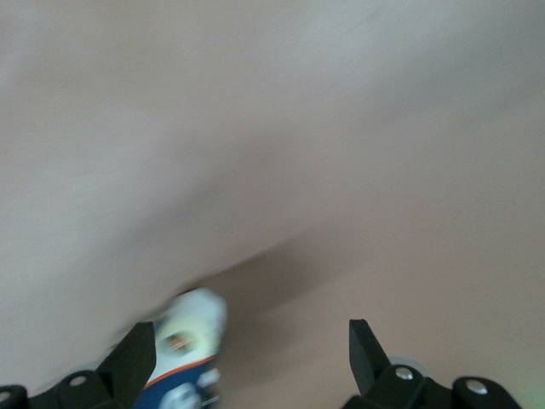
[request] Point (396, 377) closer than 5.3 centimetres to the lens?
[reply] no
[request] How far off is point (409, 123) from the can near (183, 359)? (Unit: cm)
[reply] 34.6 centimetres
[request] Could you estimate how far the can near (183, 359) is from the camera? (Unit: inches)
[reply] 12.6 inches
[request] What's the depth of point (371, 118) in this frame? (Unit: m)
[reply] 0.369 metres
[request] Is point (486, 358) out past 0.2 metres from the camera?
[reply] yes
